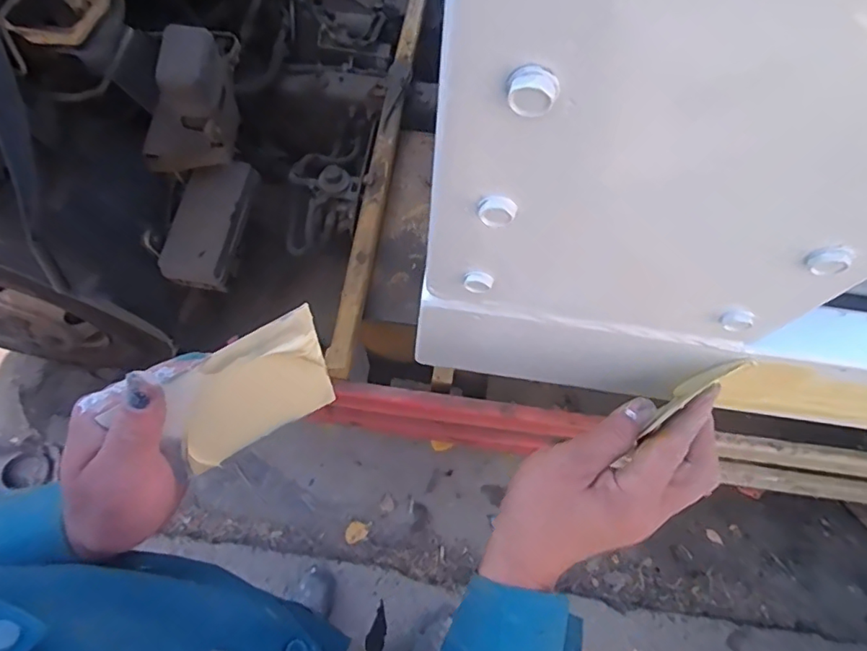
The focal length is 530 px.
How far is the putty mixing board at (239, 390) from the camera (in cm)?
32.8
